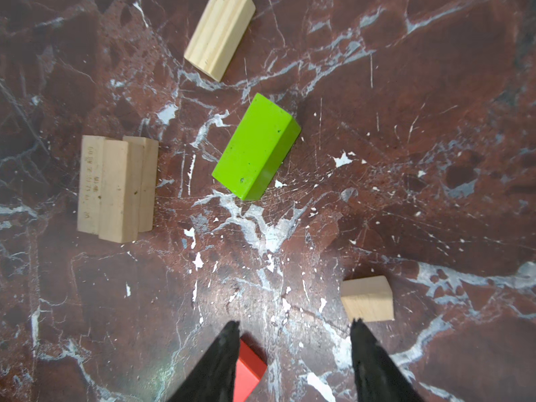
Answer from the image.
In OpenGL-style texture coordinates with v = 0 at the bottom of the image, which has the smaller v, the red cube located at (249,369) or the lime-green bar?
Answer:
the red cube
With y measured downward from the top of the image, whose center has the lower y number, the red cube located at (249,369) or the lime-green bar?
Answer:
the lime-green bar
